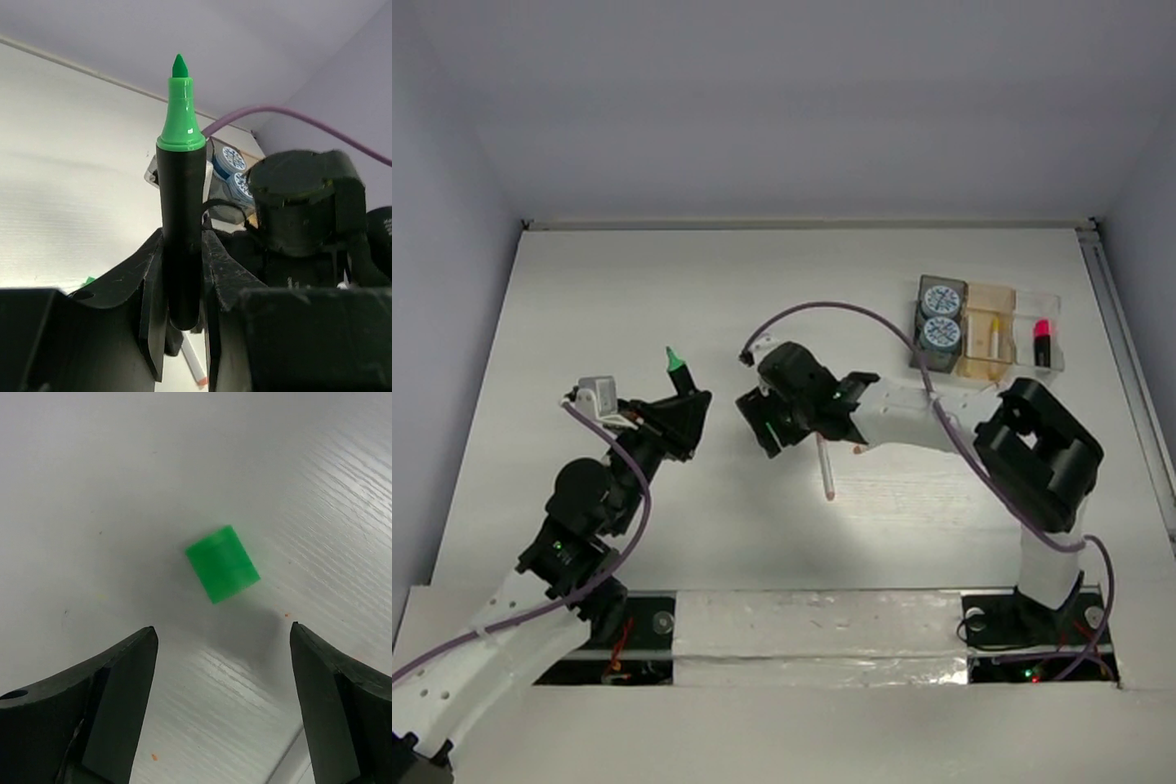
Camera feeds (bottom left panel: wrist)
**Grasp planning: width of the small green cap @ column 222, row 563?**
2.7 cm.

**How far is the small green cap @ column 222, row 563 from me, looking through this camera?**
16.0 cm.

